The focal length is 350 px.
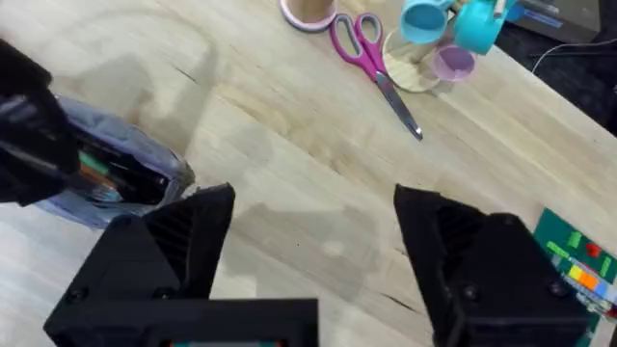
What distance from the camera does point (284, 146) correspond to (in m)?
0.459

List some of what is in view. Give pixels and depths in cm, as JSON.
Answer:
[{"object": "bag", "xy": [126, 173], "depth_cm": 37.9}]

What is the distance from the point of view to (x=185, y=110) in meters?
0.437

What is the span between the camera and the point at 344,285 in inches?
17.88

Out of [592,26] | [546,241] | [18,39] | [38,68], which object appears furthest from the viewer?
[592,26]

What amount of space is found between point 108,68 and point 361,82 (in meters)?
0.321

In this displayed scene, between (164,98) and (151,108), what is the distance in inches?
0.75

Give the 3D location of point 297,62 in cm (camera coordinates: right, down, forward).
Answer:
(-2.1, -14.4, 47.7)

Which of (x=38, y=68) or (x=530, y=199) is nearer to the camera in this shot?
(x=38, y=68)

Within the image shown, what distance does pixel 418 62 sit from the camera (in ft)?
1.668

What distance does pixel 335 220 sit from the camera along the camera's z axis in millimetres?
462

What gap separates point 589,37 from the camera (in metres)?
1.590

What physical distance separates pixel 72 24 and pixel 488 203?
1.952 feet

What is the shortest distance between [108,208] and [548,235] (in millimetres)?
587

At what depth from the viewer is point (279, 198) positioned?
45.0 centimetres

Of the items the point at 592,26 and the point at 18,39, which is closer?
the point at 18,39

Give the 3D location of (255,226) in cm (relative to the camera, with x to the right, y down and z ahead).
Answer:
(-7.1, 7.2, 43.9)

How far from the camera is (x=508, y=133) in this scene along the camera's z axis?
1.764ft
